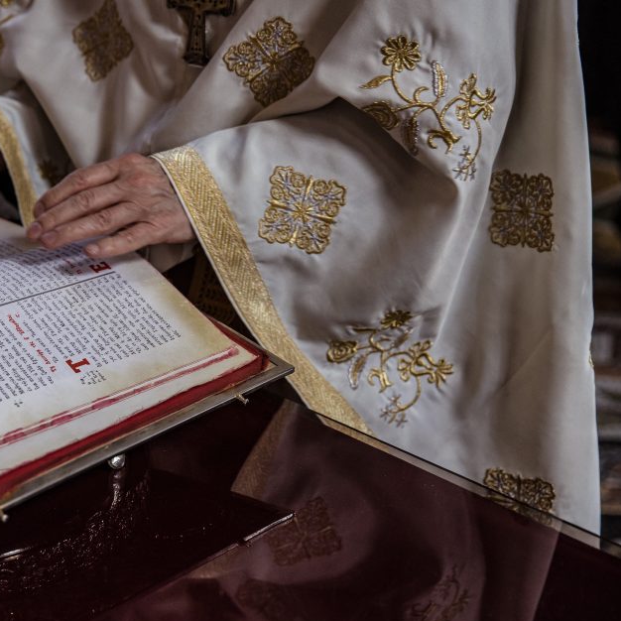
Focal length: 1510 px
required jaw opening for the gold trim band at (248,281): 2.7 centimetres.
